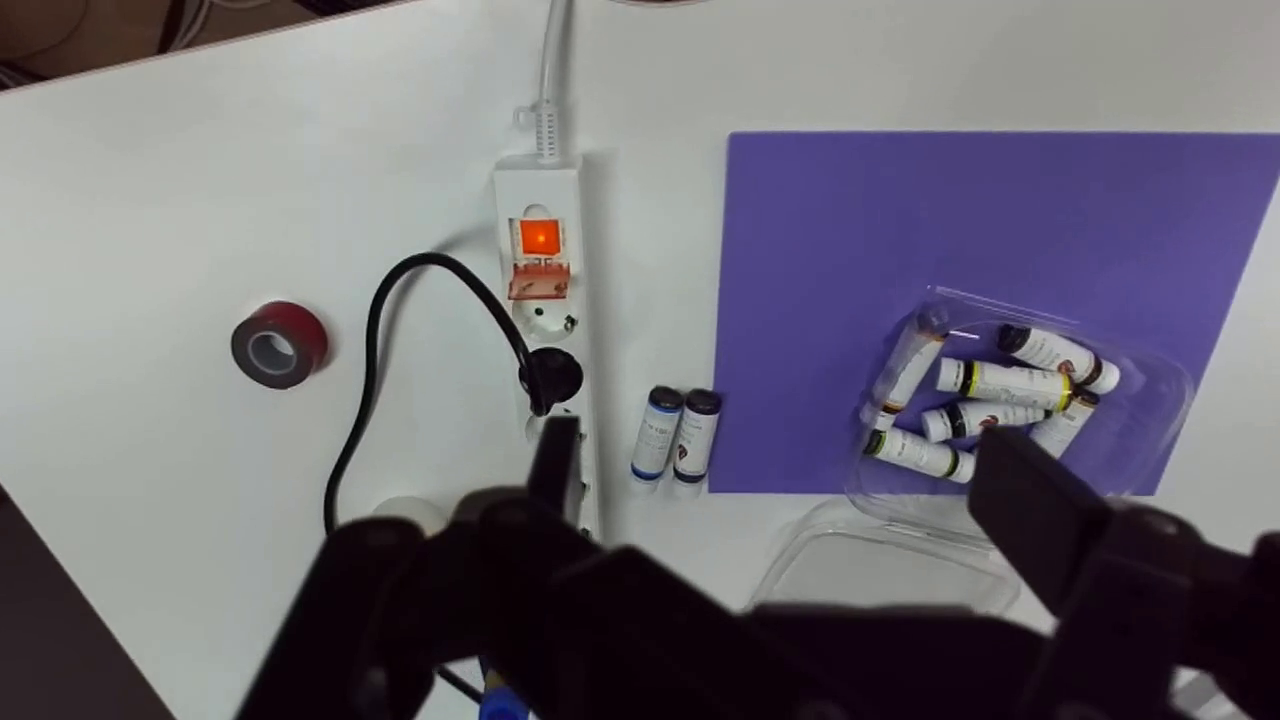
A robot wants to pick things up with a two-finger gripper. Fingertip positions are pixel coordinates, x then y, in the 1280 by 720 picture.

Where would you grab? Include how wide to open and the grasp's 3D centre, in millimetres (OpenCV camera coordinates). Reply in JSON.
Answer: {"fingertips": [[236, 303], [328, 378]], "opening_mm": 73, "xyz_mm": [-236, -14, 482]}

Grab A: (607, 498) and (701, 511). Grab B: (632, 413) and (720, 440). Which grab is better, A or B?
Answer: B

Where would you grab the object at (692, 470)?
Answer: [[622, 431], [722, 446]]

